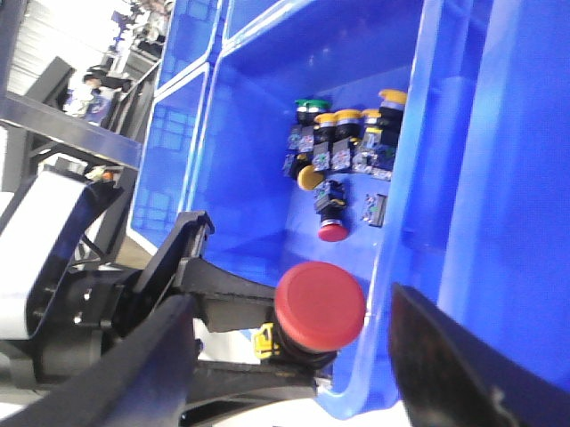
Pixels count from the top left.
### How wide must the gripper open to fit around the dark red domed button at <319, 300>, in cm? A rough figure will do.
~4 cm

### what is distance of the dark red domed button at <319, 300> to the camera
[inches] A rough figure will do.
~7 in

